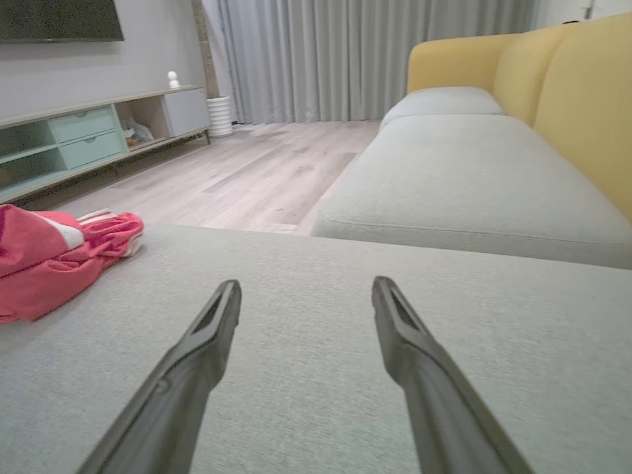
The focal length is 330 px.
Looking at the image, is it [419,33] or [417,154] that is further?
[419,33]

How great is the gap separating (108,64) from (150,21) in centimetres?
62.5

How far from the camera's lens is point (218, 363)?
0.08m

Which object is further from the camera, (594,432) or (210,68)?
(210,68)

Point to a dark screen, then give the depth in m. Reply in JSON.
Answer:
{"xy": [18, 20], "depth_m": 1.812}

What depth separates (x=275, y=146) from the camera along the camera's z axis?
288.5cm

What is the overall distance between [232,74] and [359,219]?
3952 mm

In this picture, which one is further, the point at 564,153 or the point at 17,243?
the point at 564,153

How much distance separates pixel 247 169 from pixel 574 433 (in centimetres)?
226.6

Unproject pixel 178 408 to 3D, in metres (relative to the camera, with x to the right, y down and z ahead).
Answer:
(-0.029, 0.036, 0.065)

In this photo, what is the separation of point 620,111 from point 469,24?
2987 mm

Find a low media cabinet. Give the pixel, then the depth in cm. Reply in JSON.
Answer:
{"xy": [45, 145], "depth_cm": 186.0}

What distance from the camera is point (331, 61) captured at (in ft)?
11.73

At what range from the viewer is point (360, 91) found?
3.62 metres

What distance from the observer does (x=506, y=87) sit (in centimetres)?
189.9

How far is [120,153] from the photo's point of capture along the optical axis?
222.6 centimetres

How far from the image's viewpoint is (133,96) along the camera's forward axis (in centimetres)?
236.0

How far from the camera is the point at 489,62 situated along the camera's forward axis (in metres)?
2.42

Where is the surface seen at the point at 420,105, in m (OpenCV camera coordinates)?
(0.571, -0.718, 1.870)
